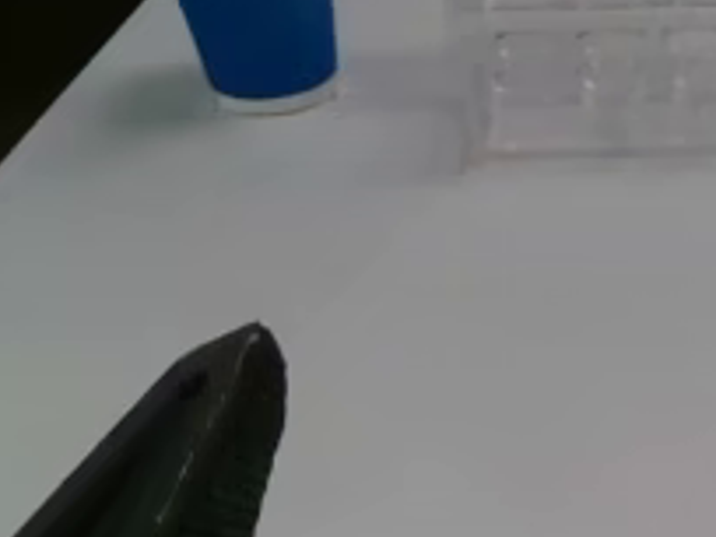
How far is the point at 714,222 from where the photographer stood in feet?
1.368

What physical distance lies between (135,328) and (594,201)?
0.175 m

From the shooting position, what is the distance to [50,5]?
300.6cm

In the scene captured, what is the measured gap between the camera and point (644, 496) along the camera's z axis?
0.998ft

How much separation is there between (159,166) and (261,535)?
0.772 ft

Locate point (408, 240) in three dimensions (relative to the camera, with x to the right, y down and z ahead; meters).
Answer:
(0.021, -0.010, 0.438)

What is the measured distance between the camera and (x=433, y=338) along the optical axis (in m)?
0.383

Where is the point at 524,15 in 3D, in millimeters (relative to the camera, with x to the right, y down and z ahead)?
(66, -97, 450)

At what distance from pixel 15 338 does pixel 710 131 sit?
0.273m

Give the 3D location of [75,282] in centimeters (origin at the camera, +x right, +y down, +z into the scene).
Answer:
(-9.9, 0.7, 44.4)

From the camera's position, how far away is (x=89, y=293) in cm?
43.8

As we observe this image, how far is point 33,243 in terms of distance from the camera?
1.555 ft

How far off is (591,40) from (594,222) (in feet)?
0.243

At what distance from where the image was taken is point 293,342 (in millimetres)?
394

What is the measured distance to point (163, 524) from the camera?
0.304 ft

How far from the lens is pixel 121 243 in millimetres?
465

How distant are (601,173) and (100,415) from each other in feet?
0.703

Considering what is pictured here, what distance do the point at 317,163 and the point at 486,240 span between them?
0.098 meters
